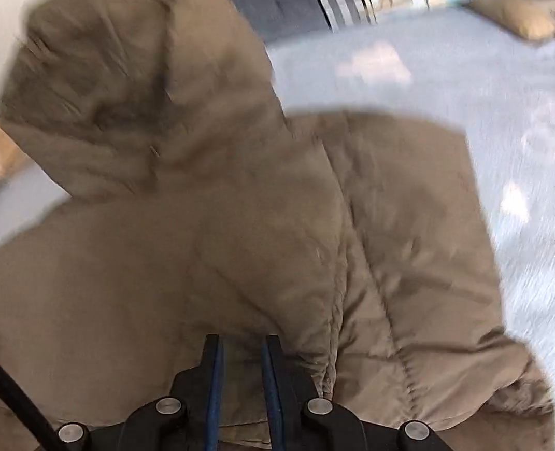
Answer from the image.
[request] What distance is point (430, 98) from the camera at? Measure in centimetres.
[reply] 31.4 centimetres
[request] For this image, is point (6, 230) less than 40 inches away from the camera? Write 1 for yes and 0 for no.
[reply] 1
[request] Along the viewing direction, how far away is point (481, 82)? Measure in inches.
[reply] 12.2 inches
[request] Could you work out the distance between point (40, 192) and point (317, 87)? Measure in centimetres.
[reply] 48.1 centimetres
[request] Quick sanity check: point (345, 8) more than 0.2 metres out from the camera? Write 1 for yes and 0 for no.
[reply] 1
